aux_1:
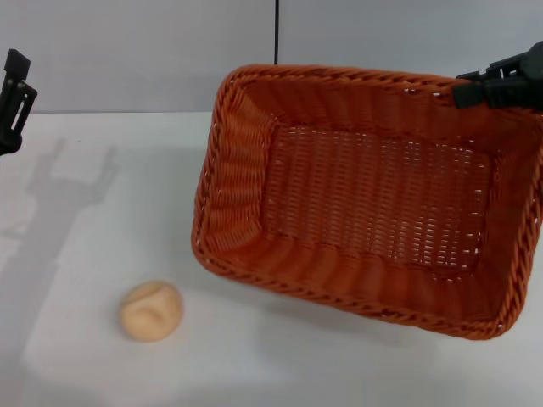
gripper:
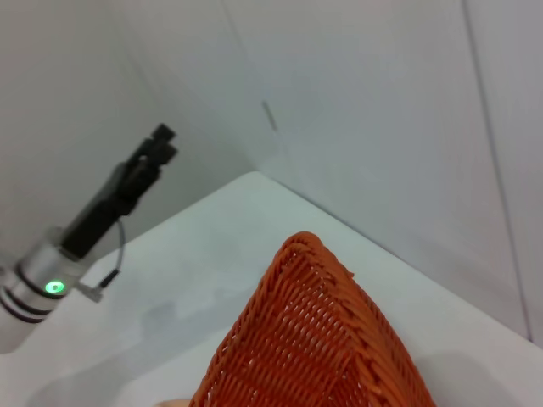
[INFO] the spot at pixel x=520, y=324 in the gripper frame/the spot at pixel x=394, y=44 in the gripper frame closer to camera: The spot at pixel x=394, y=44 in the gripper frame
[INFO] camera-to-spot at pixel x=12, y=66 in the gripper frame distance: 84.8 cm
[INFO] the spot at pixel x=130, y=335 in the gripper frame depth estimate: 68.6 cm
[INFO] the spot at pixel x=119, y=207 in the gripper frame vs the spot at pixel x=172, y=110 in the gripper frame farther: The spot at pixel x=172, y=110 in the gripper frame
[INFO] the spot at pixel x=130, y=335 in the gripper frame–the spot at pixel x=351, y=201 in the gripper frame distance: 34.4 cm
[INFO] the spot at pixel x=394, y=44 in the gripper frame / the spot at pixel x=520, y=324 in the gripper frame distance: 26.1 cm
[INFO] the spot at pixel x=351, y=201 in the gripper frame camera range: 60.1 cm
